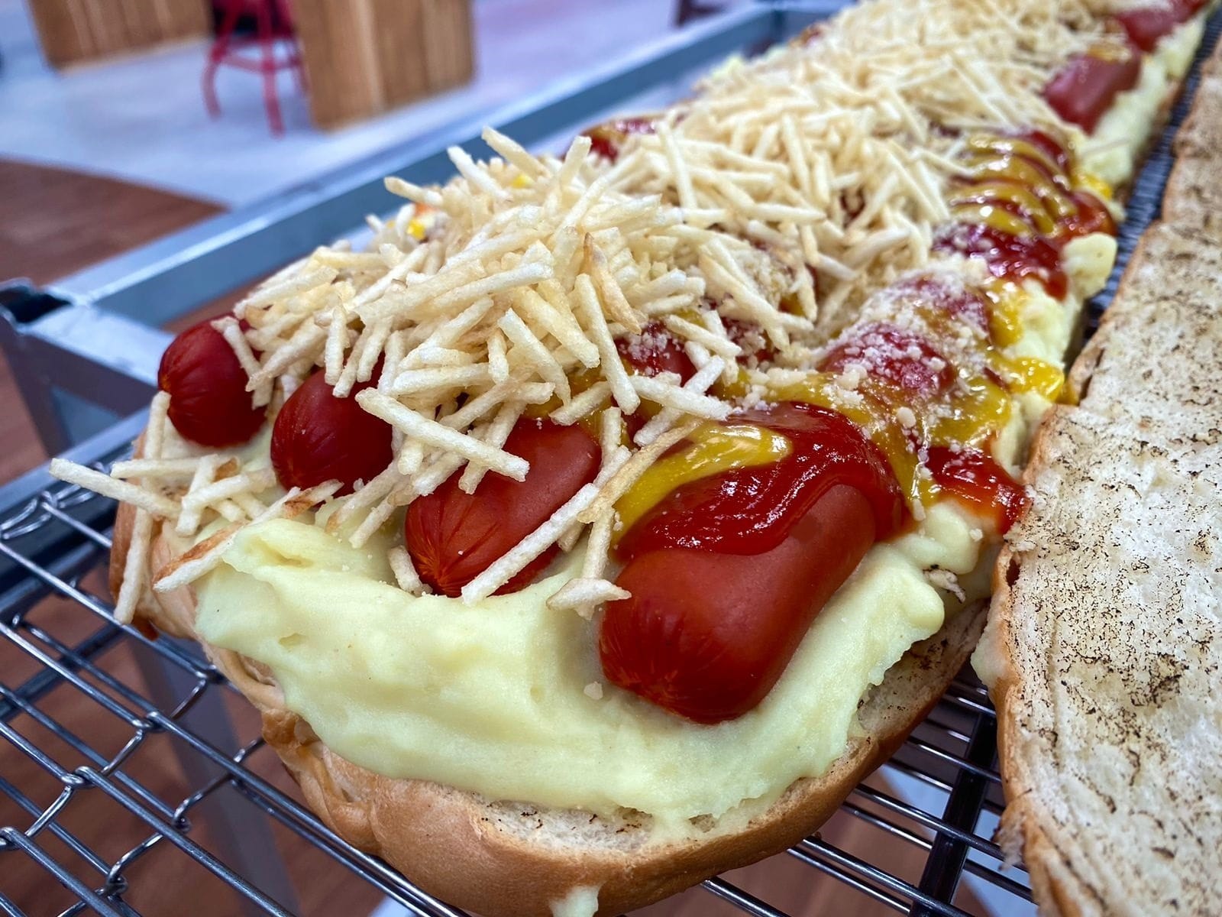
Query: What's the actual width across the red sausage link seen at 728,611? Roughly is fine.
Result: 2 cm
